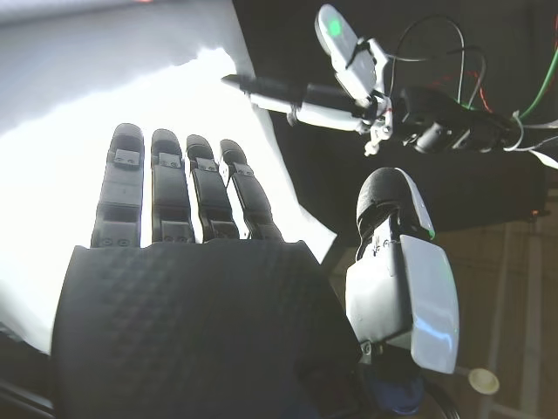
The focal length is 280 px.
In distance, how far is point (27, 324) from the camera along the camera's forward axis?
359 mm

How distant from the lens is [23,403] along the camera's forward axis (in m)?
0.381
